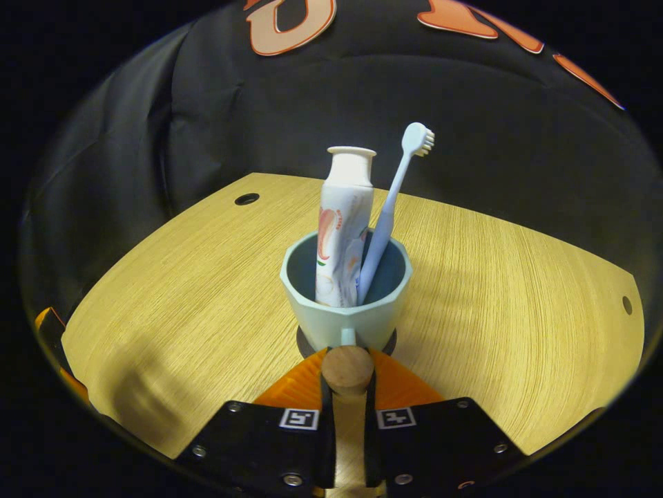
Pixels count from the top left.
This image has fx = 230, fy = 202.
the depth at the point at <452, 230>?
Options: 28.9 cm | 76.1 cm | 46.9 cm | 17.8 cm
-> 28.9 cm
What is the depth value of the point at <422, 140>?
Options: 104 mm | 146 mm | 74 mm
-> 104 mm
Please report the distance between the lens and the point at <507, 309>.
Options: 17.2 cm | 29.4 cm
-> 17.2 cm
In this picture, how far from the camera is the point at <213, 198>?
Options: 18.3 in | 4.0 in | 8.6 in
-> 18.3 in
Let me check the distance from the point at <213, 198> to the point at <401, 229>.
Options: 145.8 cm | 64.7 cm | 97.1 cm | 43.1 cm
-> 43.1 cm
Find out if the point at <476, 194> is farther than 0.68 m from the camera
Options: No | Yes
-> No
